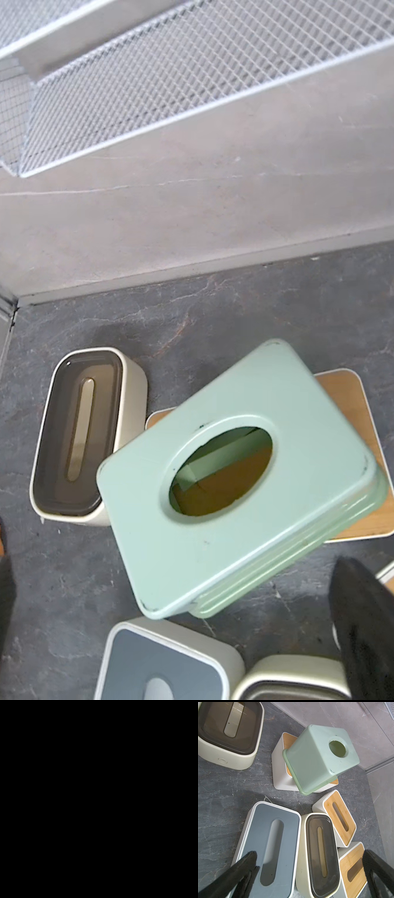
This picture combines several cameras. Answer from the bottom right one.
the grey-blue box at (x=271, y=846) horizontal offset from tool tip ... left 8.5 cm
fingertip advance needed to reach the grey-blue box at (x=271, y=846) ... 10.3 cm
